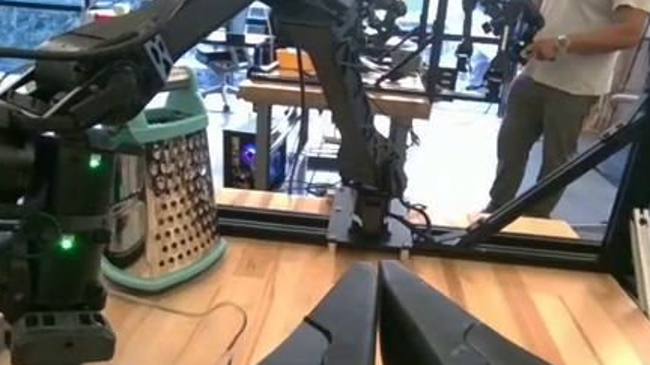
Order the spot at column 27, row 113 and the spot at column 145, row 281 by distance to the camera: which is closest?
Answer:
the spot at column 27, row 113
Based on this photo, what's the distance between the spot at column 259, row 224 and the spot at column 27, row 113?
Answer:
around 463 millimetres
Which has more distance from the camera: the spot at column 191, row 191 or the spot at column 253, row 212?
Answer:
the spot at column 253, row 212
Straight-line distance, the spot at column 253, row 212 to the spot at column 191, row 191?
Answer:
around 201 millimetres
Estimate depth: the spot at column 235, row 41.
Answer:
around 3852 millimetres
